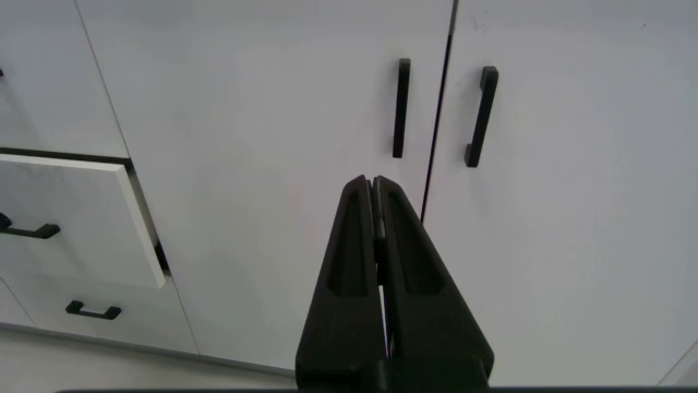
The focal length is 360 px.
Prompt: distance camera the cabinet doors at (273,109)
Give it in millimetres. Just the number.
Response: 425

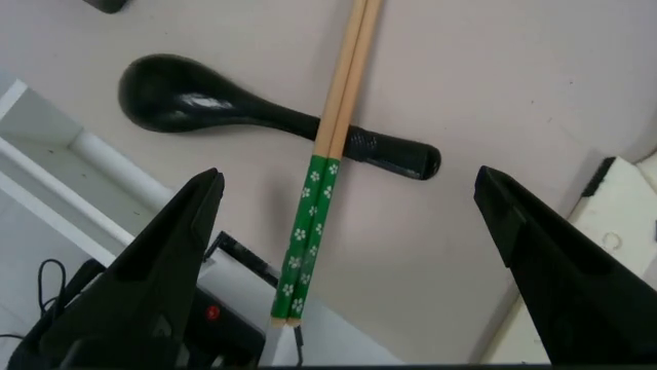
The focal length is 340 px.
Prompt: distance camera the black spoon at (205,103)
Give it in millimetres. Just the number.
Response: 154

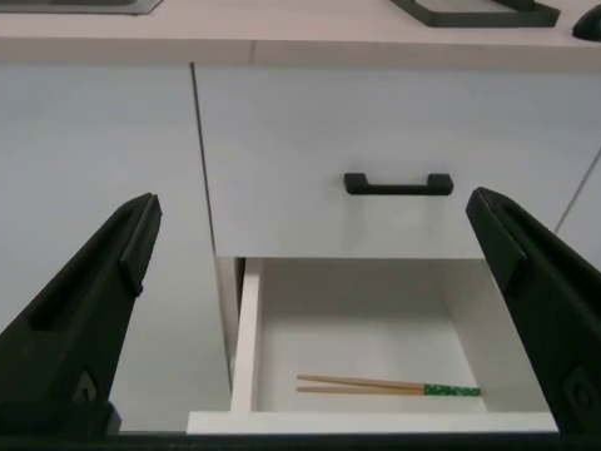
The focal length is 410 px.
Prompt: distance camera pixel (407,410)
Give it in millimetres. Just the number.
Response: 506

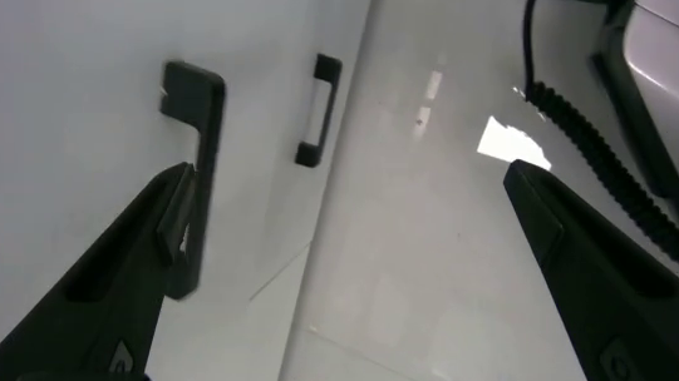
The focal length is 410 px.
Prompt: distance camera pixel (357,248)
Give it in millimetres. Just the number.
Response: 638

